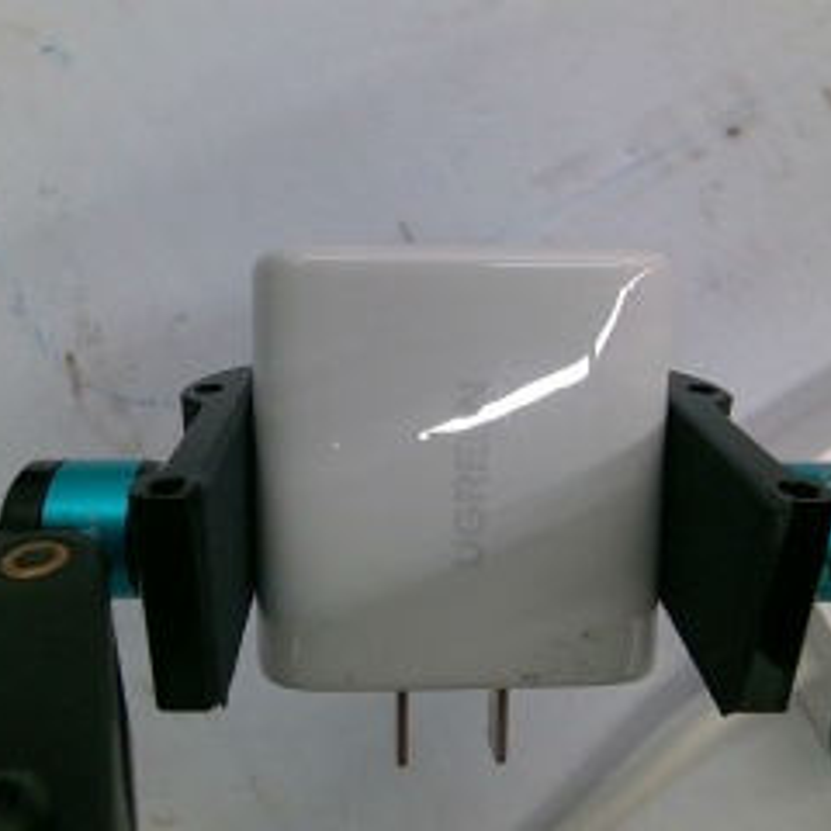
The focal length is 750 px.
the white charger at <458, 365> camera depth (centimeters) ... 9.1
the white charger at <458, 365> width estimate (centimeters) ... 4.9
